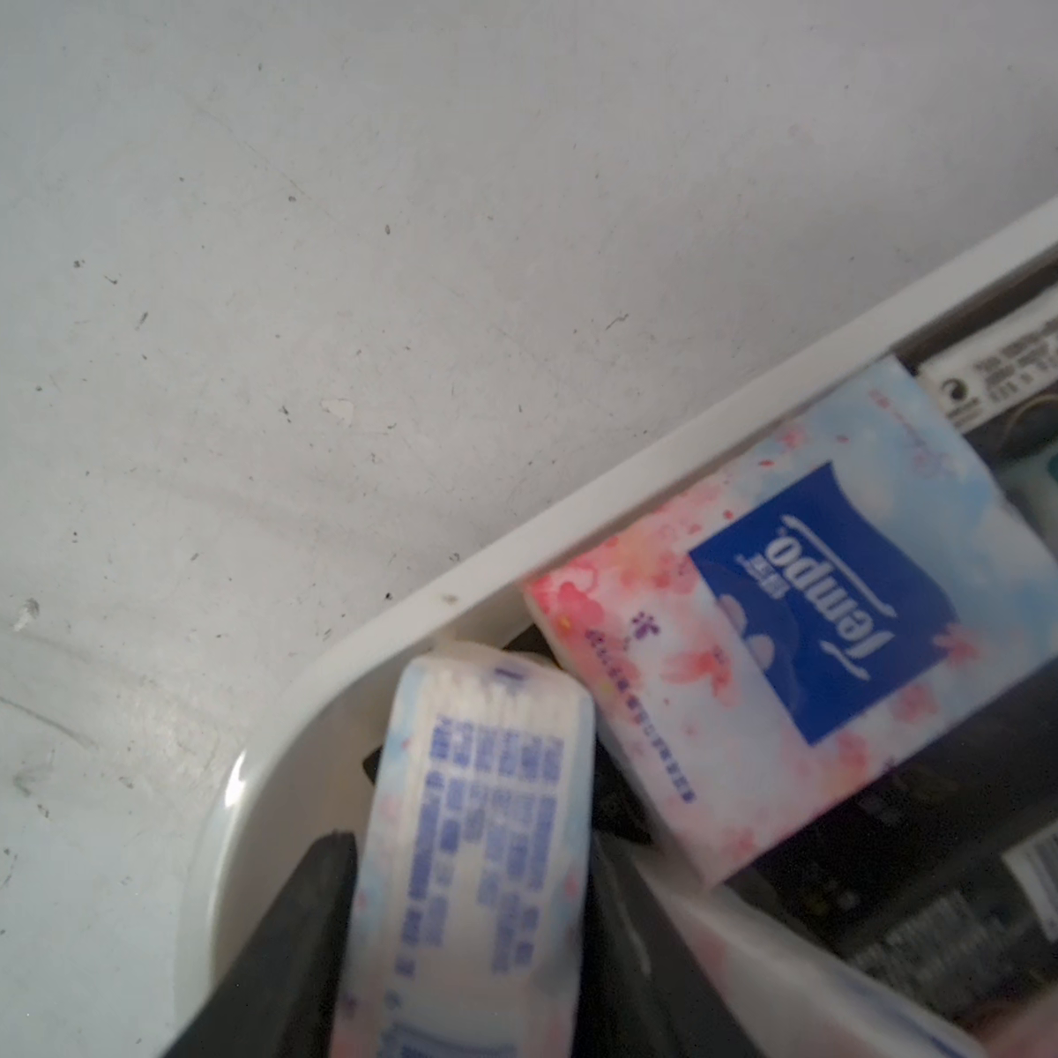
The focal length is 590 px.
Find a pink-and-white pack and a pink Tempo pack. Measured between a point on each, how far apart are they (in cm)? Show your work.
Pink-and-white pack: at (485, 778), depth ≈ 7.6 cm
Pink Tempo pack: at (812, 607), depth ≈ 9.3 cm
Difference in the image plane ≈ 5.5 cm
Depth difference = 9.3 - 7.6 = 1.7 cm
Straight-line distance = √(difference in the image plane² + depth difference²) = √(5.5² + 1.7²) = 5.8 cm
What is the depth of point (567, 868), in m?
0.08
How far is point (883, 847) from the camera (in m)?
0.10
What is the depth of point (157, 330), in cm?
15.9
